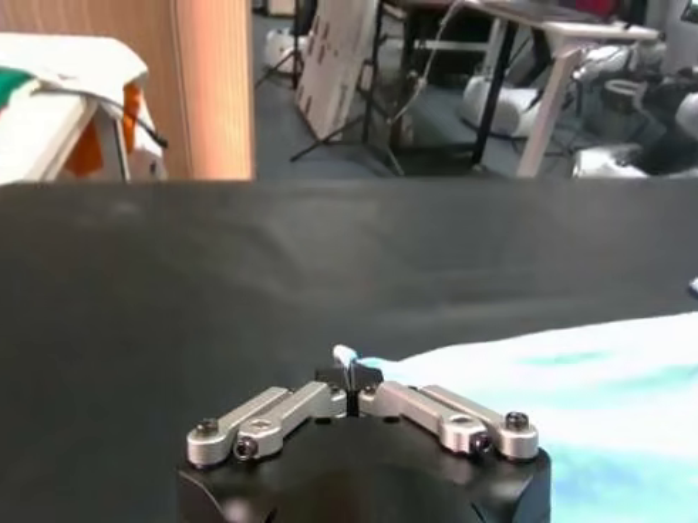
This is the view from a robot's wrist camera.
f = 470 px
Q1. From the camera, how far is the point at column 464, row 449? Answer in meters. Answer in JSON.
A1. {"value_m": 0.159}

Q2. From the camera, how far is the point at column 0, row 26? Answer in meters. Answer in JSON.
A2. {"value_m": 1.251}

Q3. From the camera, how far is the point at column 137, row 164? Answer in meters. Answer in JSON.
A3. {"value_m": 1.011}

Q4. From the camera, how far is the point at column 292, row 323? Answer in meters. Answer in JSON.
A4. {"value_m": 0.306}

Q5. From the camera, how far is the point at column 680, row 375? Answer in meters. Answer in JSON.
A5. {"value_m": 0.286}

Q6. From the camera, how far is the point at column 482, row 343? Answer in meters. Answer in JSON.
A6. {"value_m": 0.290}

